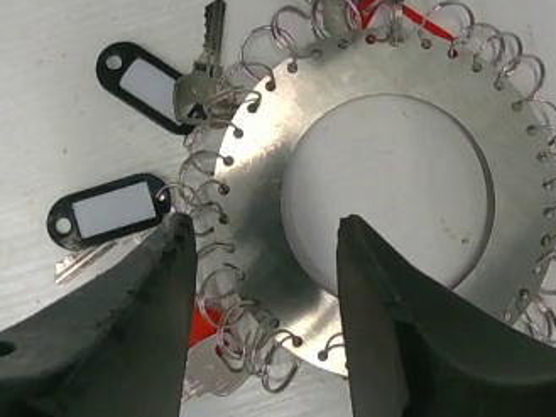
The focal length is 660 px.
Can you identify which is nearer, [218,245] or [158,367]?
[158,367]

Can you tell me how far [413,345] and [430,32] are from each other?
21.5 centimetres

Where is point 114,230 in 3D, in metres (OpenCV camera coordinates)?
(-0.064, 0.008, 0.257)

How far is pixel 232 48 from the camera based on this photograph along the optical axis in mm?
261

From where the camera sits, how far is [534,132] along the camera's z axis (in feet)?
0.89

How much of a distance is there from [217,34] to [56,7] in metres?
0.07

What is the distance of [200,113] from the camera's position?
0.26m

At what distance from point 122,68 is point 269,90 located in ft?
0.19

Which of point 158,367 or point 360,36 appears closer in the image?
point 158,367

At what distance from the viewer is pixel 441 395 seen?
63mm

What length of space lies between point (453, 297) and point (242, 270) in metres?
0.17

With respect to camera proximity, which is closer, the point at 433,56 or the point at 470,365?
the point at 470,365

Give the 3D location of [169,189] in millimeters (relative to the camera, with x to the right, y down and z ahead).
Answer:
(-43, -8, 260)

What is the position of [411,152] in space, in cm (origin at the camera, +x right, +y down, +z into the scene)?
(5.5, -2.3, 26.9)

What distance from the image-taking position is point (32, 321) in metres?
0.09

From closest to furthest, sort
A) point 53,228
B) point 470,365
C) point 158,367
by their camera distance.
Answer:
point 470,365 → point 158,367 → point 53,228

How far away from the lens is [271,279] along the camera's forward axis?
262 mm

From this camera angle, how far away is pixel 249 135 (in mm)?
259

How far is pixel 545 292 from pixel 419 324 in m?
0.21

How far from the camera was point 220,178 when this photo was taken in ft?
0.85

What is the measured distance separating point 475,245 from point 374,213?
4.4cm

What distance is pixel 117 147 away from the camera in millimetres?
258

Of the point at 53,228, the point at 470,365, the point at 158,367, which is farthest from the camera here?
the point at 53,228
